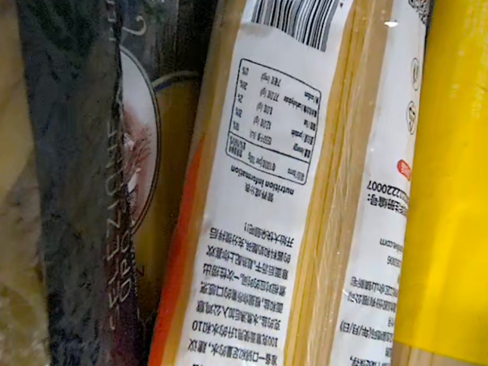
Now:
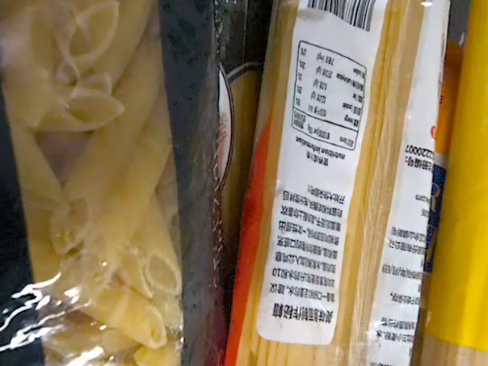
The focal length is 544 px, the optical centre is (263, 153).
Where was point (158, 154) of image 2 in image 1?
[13, 147]
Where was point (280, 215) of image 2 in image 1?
[206, 256]
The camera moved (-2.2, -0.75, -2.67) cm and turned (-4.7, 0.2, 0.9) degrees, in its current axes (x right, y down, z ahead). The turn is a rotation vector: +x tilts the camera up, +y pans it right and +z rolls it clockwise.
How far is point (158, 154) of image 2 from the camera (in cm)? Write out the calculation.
Match in image 1: (13, 147)
Lens distortion: small
Without the rotation = (13, 147) rotated by (4.7, -0.2, -0.9) degrees = (9, 106)
Disparity in x = 9 - 158 = -149 px
Pixels from centre = 9 - 263 = -254 px
Depth = (focal length * move right - pixels from centre * move ahead) / disparity = (544 * (-2.2) - (-254) * (-2.67)) / (-149) = (-1196.8 - 678.18) / (-149) = -1874.98 / (-149) = 12.6 cm
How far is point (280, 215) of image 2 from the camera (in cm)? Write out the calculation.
Match in image 1: (206, 256)
Lens distortion: small, but non-square pixels can throw off triangulation
Depth ~ 17.8 cm
